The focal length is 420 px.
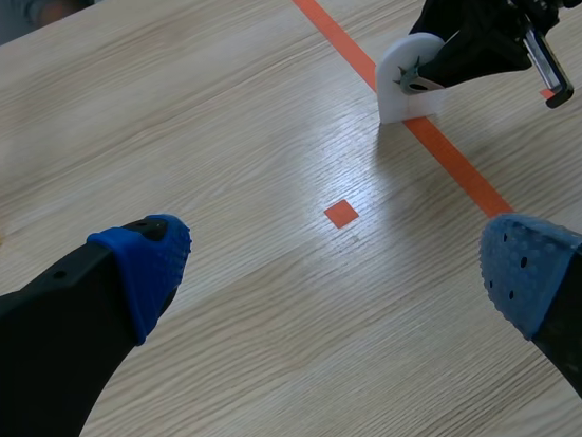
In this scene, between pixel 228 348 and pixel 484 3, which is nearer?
pixel 484 3

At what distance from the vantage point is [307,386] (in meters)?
0.277

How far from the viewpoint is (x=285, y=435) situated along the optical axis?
26.7cm

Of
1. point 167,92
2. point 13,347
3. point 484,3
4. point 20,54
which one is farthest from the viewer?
point 20,54

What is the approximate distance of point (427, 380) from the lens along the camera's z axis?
0.877ft

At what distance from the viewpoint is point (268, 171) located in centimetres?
35.7

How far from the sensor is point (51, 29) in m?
0.492

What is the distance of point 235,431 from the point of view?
272mm

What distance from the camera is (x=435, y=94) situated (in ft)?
1.116

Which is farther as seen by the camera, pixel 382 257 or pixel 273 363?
pixel 382 257

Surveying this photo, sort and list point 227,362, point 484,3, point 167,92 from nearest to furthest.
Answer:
point 484,3 → point 227,362 → point 167,92

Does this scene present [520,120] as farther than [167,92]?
No

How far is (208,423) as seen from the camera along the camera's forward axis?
0.276 meters

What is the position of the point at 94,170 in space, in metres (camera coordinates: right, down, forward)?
(-0.181, -0.044, 0.386)

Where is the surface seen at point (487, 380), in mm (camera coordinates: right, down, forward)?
(126, 104, 262)

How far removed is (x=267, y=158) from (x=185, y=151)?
0.256 feet

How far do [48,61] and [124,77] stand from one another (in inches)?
4.15

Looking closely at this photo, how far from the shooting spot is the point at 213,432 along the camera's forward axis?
0.898 feet

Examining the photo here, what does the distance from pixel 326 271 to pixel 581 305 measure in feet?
0.779

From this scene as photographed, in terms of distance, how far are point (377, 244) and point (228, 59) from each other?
9.84 inches

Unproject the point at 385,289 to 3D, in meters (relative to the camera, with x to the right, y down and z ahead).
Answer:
(0.068, 0.051, 0.297)

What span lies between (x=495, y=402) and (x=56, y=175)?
40.4 cm

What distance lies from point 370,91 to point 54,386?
35.7 cm
